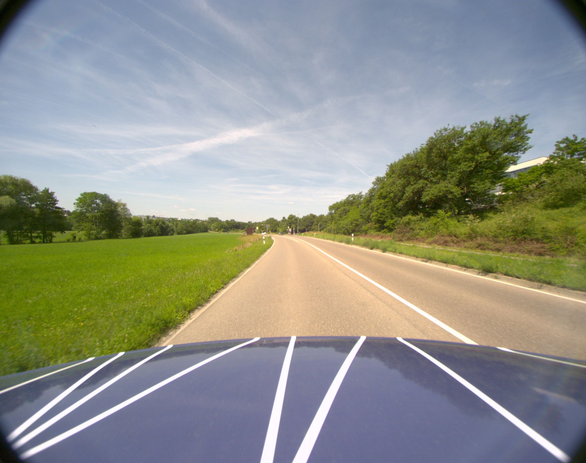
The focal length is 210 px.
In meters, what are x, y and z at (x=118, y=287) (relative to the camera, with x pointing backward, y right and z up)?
(-7.14, -6.08, -1.85)

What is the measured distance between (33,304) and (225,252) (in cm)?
1493

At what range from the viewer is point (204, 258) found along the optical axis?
15.0 metres

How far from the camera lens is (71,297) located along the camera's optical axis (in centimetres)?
585

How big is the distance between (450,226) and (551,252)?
7.96 m

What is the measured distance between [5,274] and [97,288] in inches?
329

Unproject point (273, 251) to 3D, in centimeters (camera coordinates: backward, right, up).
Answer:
(-1760, -178, -150)

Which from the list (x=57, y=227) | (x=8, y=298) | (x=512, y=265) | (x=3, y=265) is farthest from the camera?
(x=57, y=227)

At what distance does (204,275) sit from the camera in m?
7.86

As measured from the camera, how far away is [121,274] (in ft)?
32.1

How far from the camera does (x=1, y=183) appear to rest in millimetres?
52485

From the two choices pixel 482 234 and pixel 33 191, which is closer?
pixel 482 234

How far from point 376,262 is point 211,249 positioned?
19.5 metres

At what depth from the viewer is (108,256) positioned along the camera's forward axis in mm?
16721

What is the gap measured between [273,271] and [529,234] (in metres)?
13.1

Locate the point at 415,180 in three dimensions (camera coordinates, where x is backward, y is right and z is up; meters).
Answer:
(-24.67, 14.59, 6.43)

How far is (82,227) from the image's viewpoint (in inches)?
3047

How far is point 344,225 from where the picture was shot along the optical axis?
157 feet

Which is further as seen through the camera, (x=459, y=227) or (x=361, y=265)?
(x=459, y=227)

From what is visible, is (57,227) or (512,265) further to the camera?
(57,227)

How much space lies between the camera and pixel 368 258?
11.9 metres

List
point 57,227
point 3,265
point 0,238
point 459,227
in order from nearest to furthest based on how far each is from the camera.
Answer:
1. point 3,265
2. point 459,227
3. point 0,238
4. point 57,227

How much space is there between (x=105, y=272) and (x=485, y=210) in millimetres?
30482
